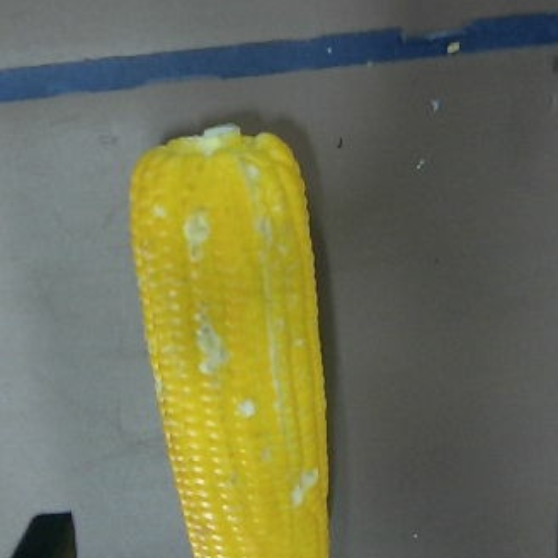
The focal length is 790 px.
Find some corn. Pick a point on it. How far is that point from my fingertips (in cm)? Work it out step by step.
Where the fingertips would meet: pixel (310, 529), depth ~ 16.0 cm
Corn: pixel (220, 222), depth ~ 20.7 cm
Ahead = object depth - fingertip depth = 20.7 - 16.0 = 4.7 cm
Right of the fingertips ~ -2.0 cm
Down from the fingertips ~ -6.4 cm
Distance = sqrt(ahead**2 + right**2 + down**2) = sqrt(4.7**2 + (-2.0)**2 + (-6.4)**2) = 8.2 cm
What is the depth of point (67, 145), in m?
0.249
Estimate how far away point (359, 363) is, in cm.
26.5
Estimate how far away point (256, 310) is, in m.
0.213
